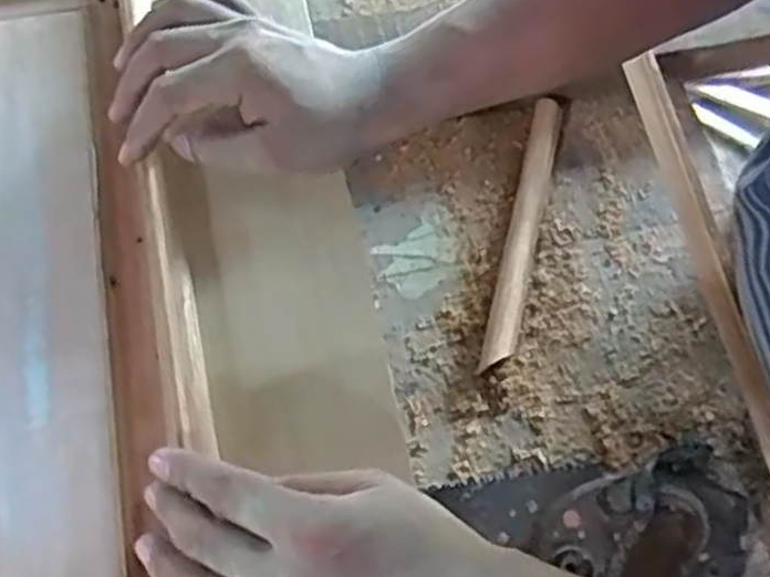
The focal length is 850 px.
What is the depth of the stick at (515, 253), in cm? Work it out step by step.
Opposite edges: (550, 98), (496, 365)
Physical span: about 19.0 cm
Apparent span = sqrt((550 - 496)^2 + (365 - 98)^2) = 272 px
Depth = focal length * physical span / apparent span = 850 * 19.0 / 272 = 59.4 cm
